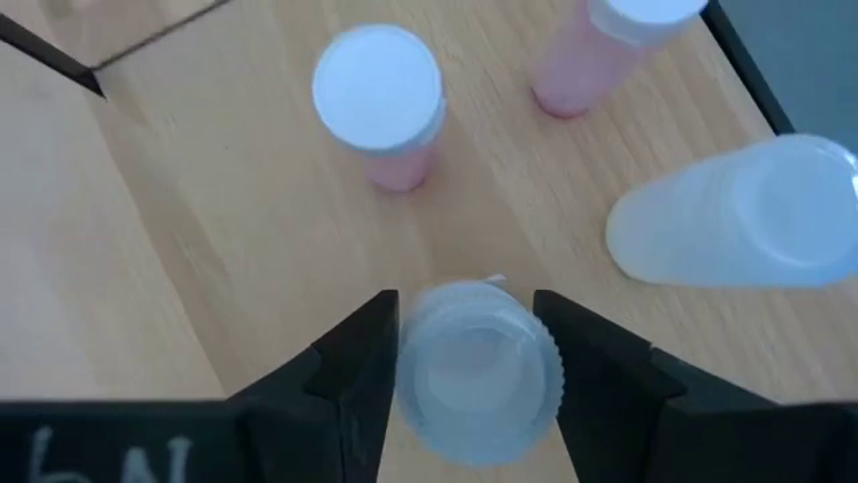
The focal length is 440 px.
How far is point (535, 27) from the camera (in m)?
0.152
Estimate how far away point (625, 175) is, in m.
0.146
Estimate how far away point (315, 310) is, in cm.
14.6
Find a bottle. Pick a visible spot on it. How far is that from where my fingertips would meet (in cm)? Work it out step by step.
Where the fingertips would meet: pixel (468, 310), depth ≈ 10.9 cm
Bottle: pixel (743, 222), depth ≈ 9.0 cm
Ahead = object depth - fingertip depth = 9.0 - 10.9 = -1.9 cm
Right of the fingertips ≈ 5.6 cm
Down from the fingertips ≈ -2.2 cm
Straight-line distance = √(ahead² + right² + down²) = √((-1.9)² + 5.6² + (-2.2)²) = 6.3 cm
